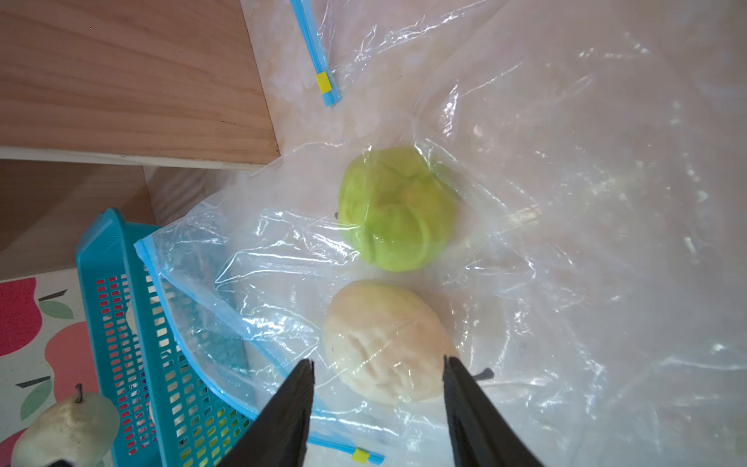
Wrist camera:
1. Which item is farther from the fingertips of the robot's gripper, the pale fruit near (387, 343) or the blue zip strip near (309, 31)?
the blue zip strip
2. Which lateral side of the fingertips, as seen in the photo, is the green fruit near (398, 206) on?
right
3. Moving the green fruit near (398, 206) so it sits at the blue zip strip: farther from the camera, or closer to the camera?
farther
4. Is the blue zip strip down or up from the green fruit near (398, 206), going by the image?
up
